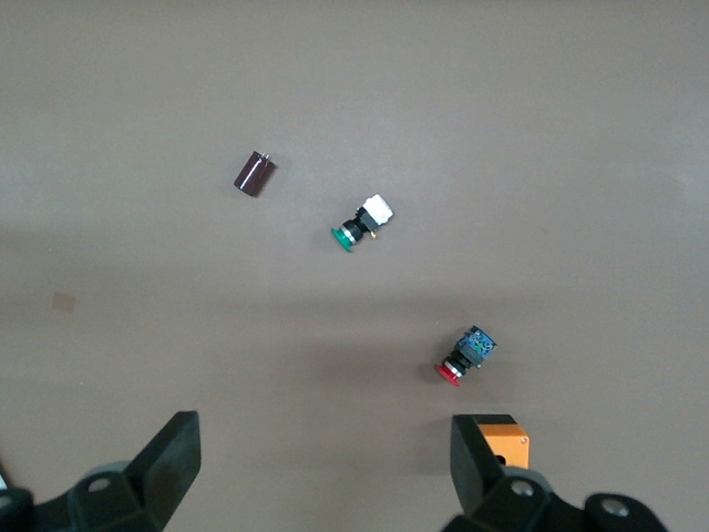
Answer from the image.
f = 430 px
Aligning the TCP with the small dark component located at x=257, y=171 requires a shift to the left.
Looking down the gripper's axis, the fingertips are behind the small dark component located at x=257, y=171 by 39 cm.
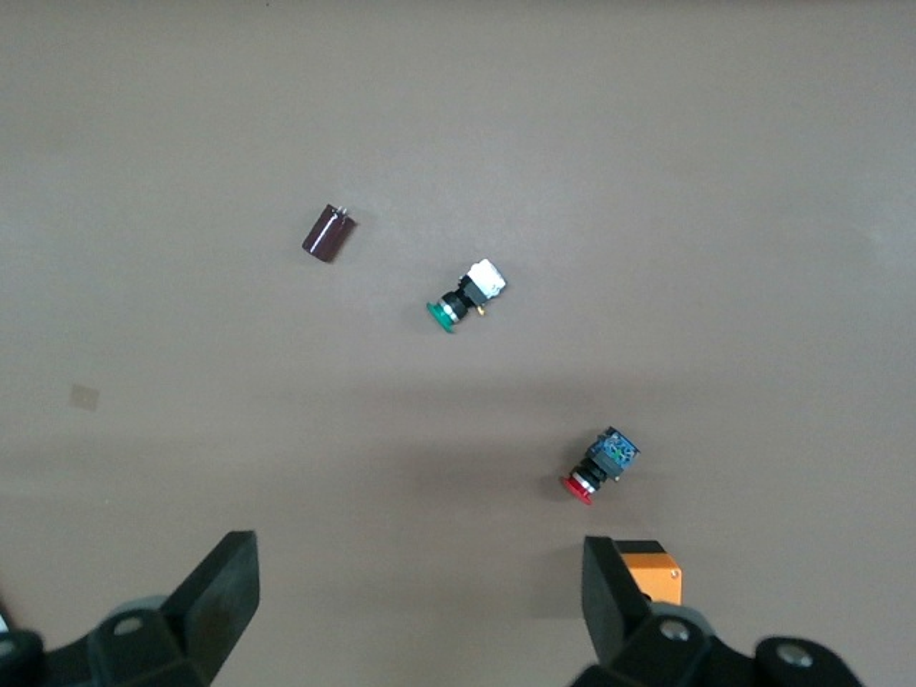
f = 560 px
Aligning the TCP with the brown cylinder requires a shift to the left.
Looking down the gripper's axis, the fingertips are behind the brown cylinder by 40 cm.
